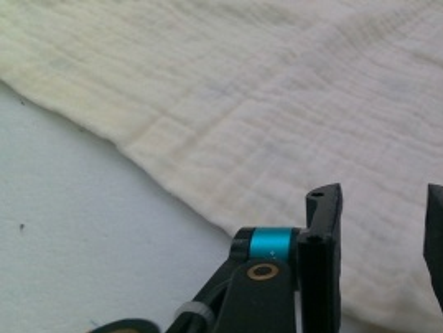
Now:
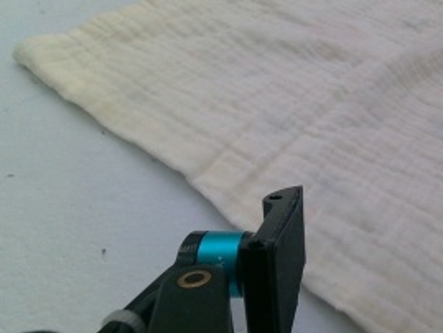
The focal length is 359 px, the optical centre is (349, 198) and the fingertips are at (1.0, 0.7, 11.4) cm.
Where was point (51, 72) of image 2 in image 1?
out of view
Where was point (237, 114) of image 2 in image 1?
[176, 80]
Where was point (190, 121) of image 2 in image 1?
[122, 88]
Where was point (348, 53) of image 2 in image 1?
[297, 16]
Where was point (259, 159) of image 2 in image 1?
[198, 124]
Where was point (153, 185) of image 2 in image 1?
[80, 155]
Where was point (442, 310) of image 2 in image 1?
[390, 266]
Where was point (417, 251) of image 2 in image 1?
[366, 210]
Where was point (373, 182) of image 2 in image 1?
[320, 144]
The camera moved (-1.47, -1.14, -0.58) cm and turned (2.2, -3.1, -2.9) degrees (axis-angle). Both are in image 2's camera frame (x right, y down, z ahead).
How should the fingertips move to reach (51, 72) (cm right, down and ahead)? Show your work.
Match in image 1: out of view, so can't triangulate
Estimated depth ≈ 19.1 cm
Right of the camera ≈ -16.1 cm
Down from the camera ≈ -6.8 cm
Offset = (right, down, depth) - fingertips = (-16.1, -6.8, 19.1) - (1.0, 0.7, 11.4) = (-17.1, -7.5, 7.7) cm
Between the fingers? no
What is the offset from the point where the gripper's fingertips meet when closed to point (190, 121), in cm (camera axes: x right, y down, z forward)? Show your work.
Match in image 1: (122, 88)
Lens distortion: small
With the camera's turn undone = (122, 88) rotated by (-2.2, 3.1, 2.9) degrees = (156, 96)
Parallax in x = 156 - 190 = -34 px
Pixels from centre = 156 - 349 = -193 px
Depth = (focal length × move right - pixels from centre × move ahead) / parallax = (359 × (-1.47) - (-193) × (-0.58)) / (-34) = (-527.73 - 111.94) / (-34) = -639.67 / (-34) = 18.8 cm
Right of the camera = (x - centre x) × depth / focal length = (190 - 349) × 18.8 / 359 = -8.3 cm
Down from the camera = (y - centre y) × depth / focal length = (121 - 198) × 18.8 / 359 = -4.0 cm
Offset = (right, down, depth) - fingertips = (-8.3, -4.0, 18.8) - (1.0, 0.7, 11.4) = (-9.3, -4.7, 7.4) cm
Between the fingers? no
